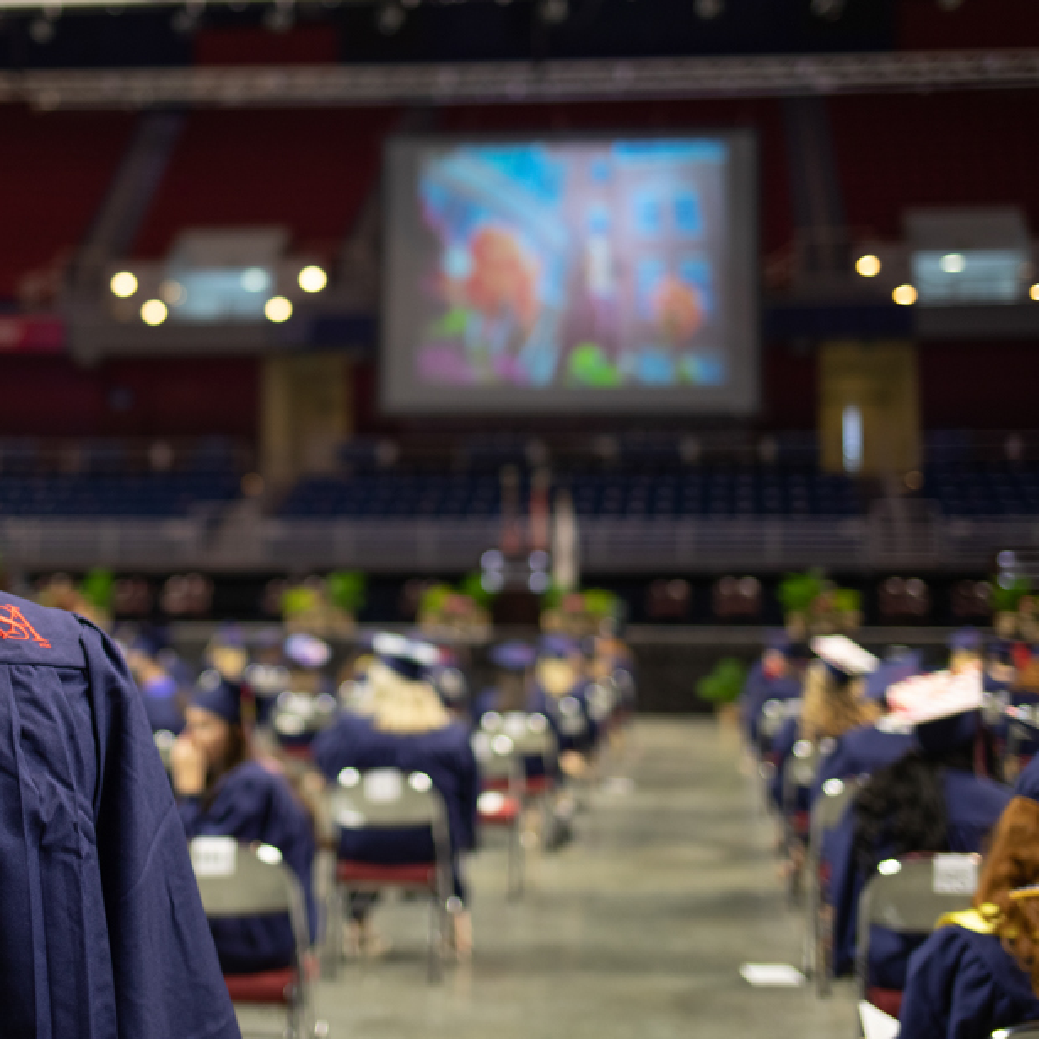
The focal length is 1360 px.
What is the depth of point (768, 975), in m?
5.85
